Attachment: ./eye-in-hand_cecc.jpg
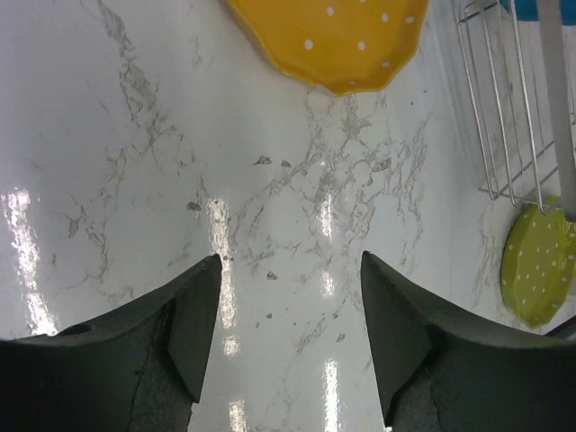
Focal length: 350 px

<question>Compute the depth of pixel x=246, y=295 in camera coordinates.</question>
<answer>27cm</answer>
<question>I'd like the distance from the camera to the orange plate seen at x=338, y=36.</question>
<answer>28cm</answer>
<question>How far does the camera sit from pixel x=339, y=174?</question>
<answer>31cm</answer>
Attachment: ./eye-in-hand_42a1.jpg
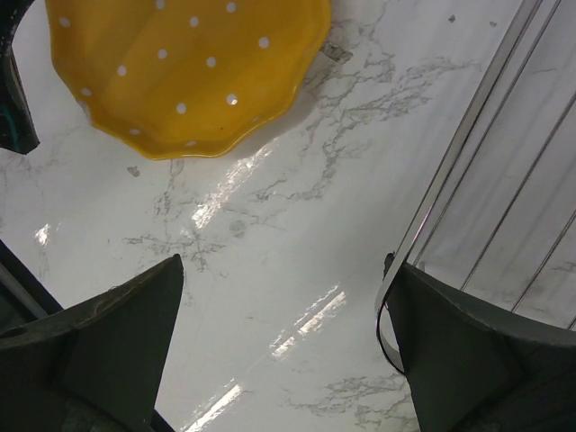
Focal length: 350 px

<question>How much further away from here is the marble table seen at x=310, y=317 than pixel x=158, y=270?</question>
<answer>12cm</answer>
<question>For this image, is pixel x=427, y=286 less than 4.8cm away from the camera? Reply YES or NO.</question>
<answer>NO</answer>
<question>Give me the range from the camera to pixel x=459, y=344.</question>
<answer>9cm</answer>
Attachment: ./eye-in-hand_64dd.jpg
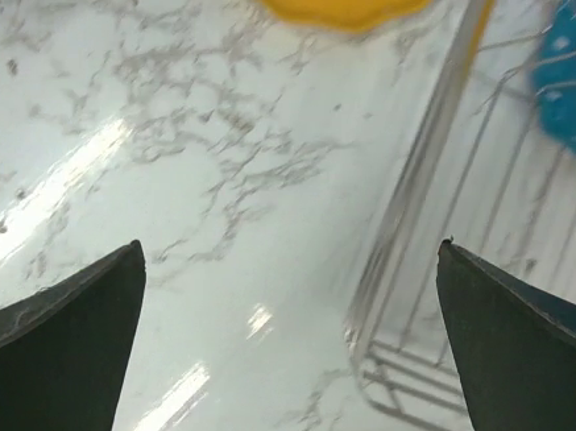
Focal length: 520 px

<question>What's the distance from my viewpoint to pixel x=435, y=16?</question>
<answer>36cm</answer>
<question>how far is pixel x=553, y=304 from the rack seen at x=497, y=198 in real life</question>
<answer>30cm</answer>
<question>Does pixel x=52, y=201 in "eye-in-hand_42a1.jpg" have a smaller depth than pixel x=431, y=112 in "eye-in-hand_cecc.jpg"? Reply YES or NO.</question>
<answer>YES</answer>
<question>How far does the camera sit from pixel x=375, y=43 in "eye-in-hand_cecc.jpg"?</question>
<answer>30cm</answer>
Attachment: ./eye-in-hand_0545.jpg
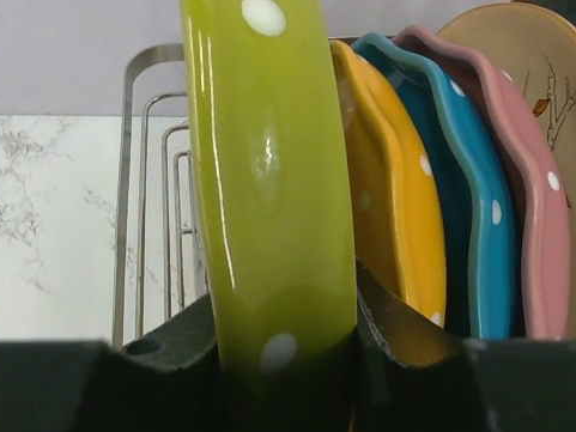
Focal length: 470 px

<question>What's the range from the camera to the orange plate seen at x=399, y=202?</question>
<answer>13cm</answer>
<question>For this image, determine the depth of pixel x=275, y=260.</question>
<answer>8cm</answer>
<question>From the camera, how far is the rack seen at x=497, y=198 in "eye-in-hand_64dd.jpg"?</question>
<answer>38cm</answer>
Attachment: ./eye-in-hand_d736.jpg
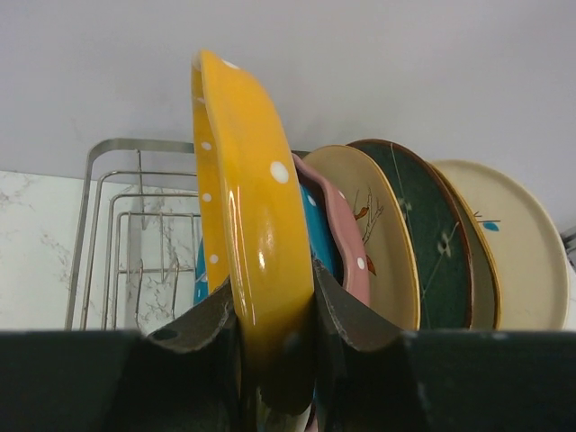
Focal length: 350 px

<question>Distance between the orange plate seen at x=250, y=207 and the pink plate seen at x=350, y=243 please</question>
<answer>10cm</answer>
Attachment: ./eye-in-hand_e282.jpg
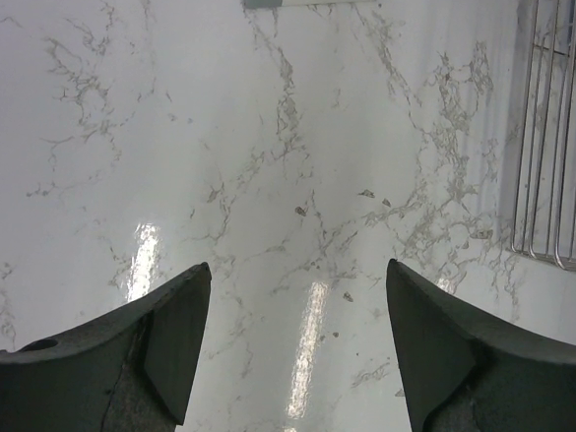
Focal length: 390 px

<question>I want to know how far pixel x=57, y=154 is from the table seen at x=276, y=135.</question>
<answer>16cm</answer>
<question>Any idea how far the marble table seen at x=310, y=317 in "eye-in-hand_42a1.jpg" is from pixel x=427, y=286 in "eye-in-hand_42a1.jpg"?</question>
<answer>16cm</answer>
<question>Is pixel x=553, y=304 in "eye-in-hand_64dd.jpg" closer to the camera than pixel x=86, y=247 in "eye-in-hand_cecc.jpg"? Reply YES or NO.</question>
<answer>YES</answer>
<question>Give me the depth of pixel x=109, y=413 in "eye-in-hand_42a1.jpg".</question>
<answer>9cm</answer>
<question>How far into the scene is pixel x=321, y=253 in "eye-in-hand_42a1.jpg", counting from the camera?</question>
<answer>24cm</answer>
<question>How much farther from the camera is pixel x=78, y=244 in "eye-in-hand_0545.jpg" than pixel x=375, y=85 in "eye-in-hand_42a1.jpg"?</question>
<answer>11cm</answer>
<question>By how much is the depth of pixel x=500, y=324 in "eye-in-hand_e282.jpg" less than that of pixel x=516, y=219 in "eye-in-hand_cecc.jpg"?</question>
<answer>39cm</answer>
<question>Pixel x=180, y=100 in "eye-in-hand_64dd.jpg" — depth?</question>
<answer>34cm</answer>
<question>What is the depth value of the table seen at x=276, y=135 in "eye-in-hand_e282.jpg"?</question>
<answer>32cm</answer>
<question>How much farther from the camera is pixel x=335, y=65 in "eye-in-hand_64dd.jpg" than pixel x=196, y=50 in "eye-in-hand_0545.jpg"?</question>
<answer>28cm</answer>
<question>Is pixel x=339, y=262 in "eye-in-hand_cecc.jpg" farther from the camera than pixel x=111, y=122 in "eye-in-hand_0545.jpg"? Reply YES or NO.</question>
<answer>NO</answer>
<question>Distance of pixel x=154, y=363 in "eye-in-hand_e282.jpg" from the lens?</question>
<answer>9cm</answer>
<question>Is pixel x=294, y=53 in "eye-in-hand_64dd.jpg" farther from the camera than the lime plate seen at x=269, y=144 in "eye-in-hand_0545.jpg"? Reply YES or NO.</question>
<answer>YES</answer>
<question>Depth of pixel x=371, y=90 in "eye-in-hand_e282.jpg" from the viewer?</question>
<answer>34cm</answer>
